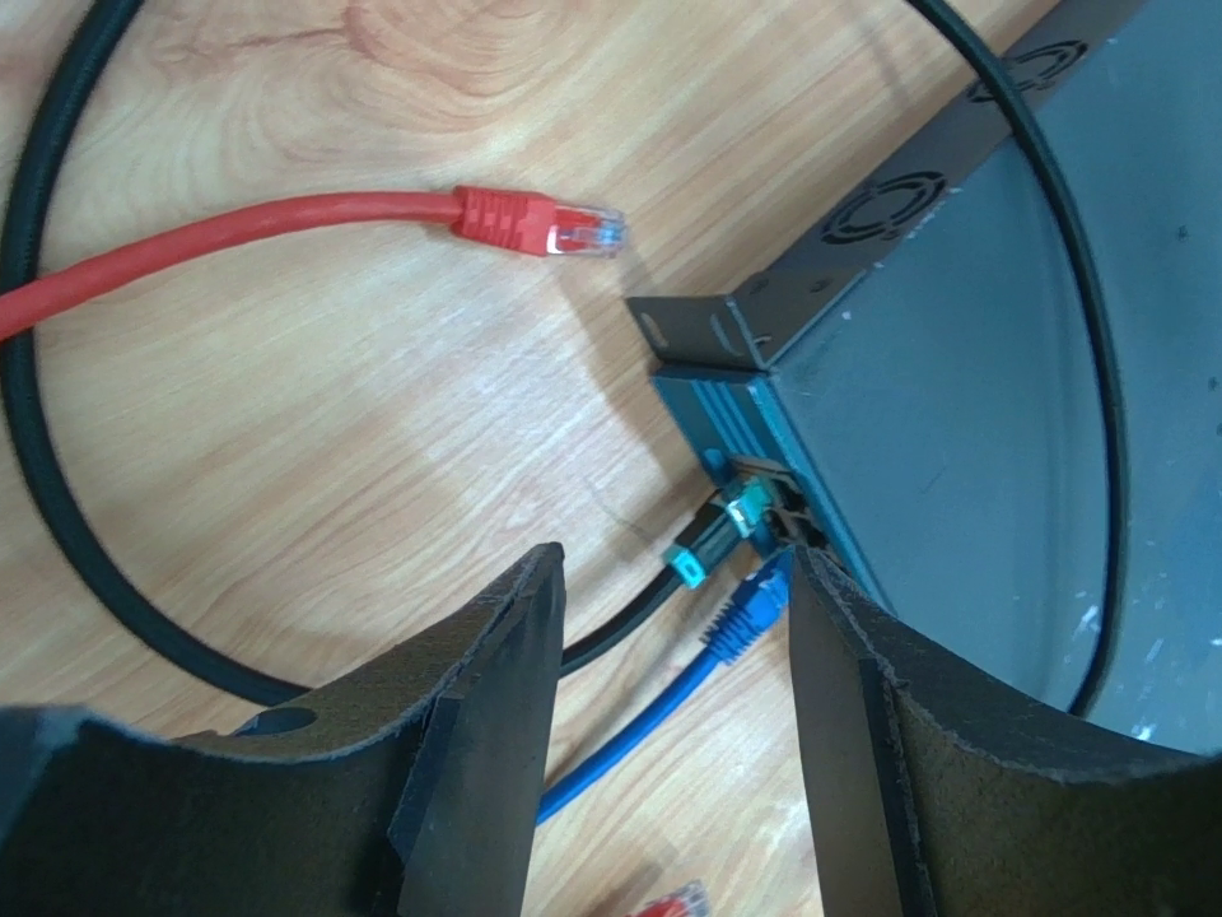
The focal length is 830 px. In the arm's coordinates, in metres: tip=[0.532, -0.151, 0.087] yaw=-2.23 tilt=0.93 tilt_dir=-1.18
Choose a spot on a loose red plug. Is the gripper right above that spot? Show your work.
Loose red plug: pixel (544, 223)
Going straight down, the gripper lands at: (523, 517)
Gap right in the picture ~ 0.000 m
Gap up in the picture ~ 0.069 m
Picture right, in the arm's axes = (cos(yaw), sin(yaw)) = (cos(-2.23), sin(-2.23)) = (-0.612, -0.790)
Picture up, in the arm's axes = (-sin(yaw), cos(yaw)) = (0.790, -0.612)
Move = gap right * picture right + gap up * picture up = 0.000 * (-0.612, -0.790) + 0.069 * (0.790, -0.612) = (0.055, -0.042) m
New position = tip + move = (0.532, -0.151) + (0.055, -0.042) = (0.587, -0.193) m
Length of the move = sqrt(0.055**2 + (-0.042)**2) = 0.069 m
Lined up (within 0.02 m)? 0.069 >= 0.02, so no
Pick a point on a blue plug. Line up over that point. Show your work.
Blue plug: pixel (749, 615)
Going straight down, the gripper lands at: (523, 517)
Gap right in the picture ~ 0.062 m
Gap up in the picture ~ -0.031 m
Picture right, in the arm's axes = (cos(yaw), sin(yaw)) = (cos(-2.23), sin(-2.23)) = (-0.612, -0.790)
Picture up, in the arm's axes = (-sin(yaw), cos(yaw)) = (0.790, -0.612)
Move = gap right * picture right + gap up * picture up = 0.062 * (-0.612, -0.790) + (-0.031) * (0.790, -0.612) = (-0.062, -0.030) m
New position = tip + move = (0.532, -0.151) + (-0.062, -0.030) = (0.470, -0.181) m
Length of the move = sqrt((-0.062)**2 + (-0.030)**2) = 0.069 m
Lined up to begin with (within 0.02 m)? 0.069 >= 0.02, so no
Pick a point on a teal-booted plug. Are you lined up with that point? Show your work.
Teal-booted plug: pixel (724, 531)
Going straight down, the gripper lands at: (523, 517)
Gap right in the picture ~ 0.050 m
Gap up in the picture ~ -0.006 m
Picture right, in the arm's axes = (cos(yaw), sin(yaw)) = (cos(-2.23), sin(-2.23)) = (-0.612, -0.790)
Picture up, in the arm's axes = (-sin(yaw), cos(yaw)) = (0.790, -0.612)
Move = gap right * picture right + gap up * picture up = 0.050 * (-0.612, -0.790) + (-0.006) * (0.790, -0.612) = (-0.035, -0.036) m
New position = tip + move = (0.532, -0.151) + (-0.035, -0.036) = (0.497, -0.187) m
Length of the move = sqrt((-0.035)**2 + (-0.036)**2) = 0.050 m
Lined up (within 0.02 m)? 0.050 >= 0.02, so no
